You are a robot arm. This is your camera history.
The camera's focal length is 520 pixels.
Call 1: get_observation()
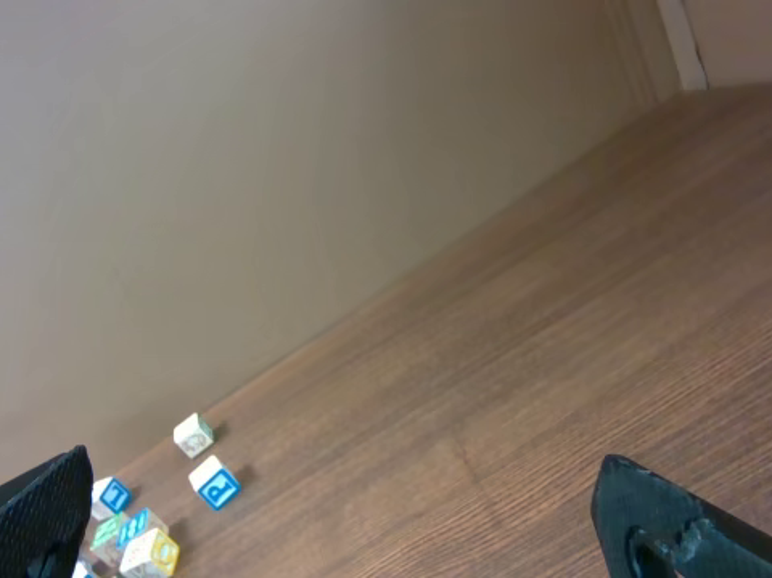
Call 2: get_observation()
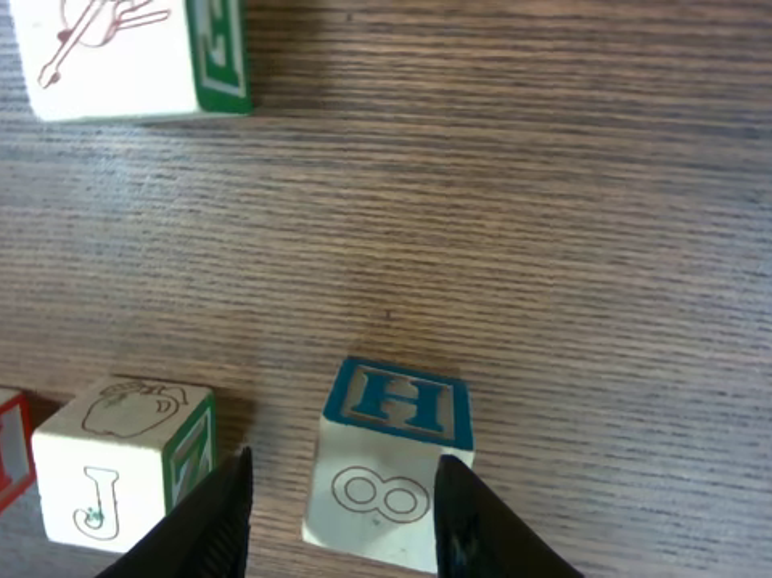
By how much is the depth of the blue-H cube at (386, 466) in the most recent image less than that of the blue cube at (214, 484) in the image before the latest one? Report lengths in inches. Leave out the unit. 13.9
